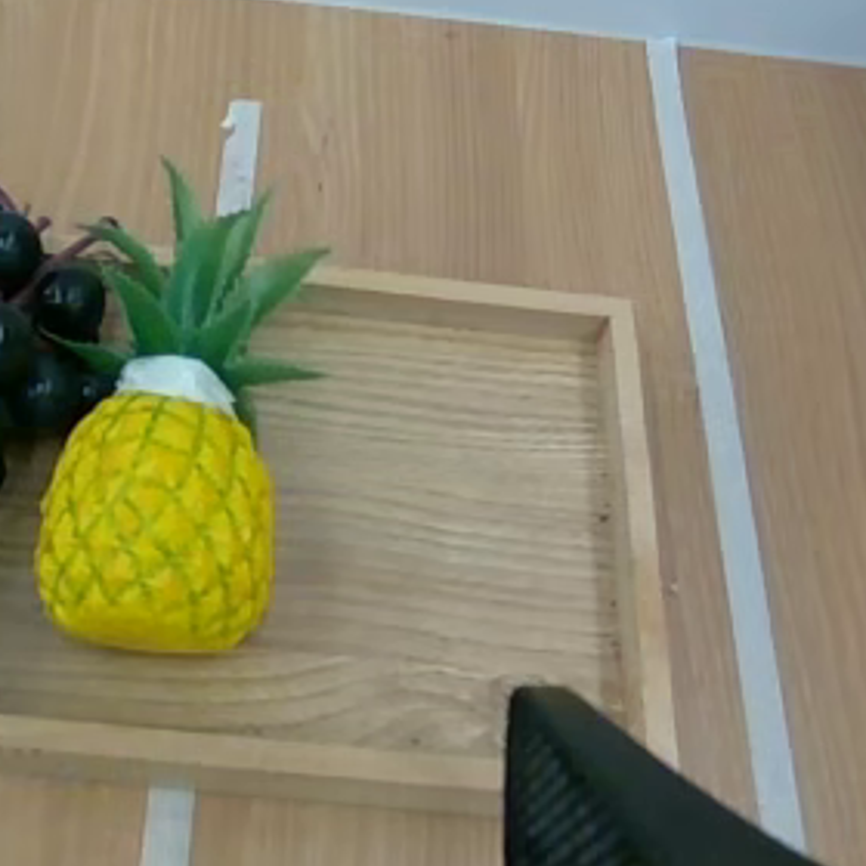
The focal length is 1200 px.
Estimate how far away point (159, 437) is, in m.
0.294
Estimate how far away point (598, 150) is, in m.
0.448
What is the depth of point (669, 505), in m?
0.372
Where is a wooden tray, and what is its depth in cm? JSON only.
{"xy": [468, 524], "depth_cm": 35.3}
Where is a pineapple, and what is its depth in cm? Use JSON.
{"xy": [159, 496], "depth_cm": 28.5}
